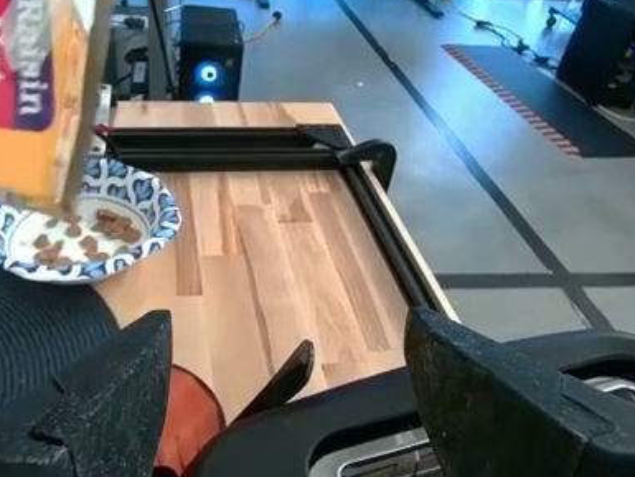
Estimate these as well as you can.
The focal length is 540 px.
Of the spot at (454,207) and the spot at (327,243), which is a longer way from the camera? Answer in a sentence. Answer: The spot at (454,207) is more distant.
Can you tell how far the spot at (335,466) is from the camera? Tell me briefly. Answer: 0.20 meters from the camera.
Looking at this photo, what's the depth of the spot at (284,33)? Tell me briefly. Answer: Somewhere near 3.61 meters.
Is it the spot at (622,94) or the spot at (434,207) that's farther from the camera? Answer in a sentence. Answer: The farther one is the spot at (622,94).
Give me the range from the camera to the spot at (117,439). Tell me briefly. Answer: 0.07 meters, roughly.
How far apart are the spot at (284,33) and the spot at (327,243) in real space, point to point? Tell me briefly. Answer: About 3.36 meters, straight-line.
